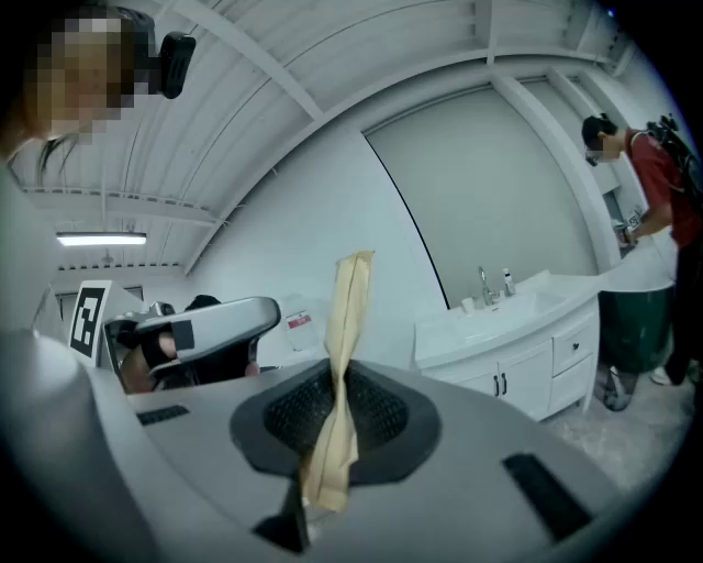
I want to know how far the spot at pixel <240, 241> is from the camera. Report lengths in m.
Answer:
1.840 m
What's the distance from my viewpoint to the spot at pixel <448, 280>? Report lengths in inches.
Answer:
43.9 in
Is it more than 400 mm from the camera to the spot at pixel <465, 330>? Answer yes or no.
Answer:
Yes
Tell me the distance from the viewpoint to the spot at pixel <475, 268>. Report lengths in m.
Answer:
1.032 m
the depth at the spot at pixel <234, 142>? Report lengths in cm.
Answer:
108.8 cm
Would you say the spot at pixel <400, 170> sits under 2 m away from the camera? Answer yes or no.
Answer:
Yes
